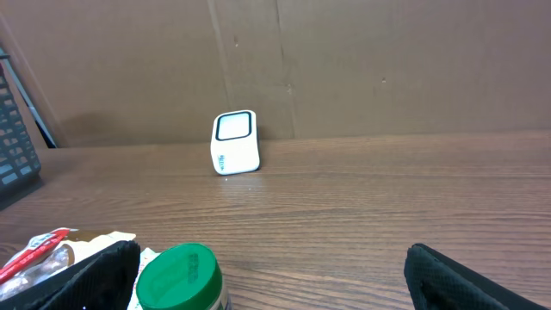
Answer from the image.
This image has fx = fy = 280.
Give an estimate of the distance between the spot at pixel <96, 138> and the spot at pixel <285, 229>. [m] 0.755 m
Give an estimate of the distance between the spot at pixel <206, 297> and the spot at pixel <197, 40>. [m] 0.555 m
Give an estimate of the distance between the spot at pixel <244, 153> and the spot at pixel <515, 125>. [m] 0.511 m
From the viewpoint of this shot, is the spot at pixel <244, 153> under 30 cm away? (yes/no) No
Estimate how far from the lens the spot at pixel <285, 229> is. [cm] 37.9 cm
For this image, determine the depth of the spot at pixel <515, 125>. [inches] 20.4 in
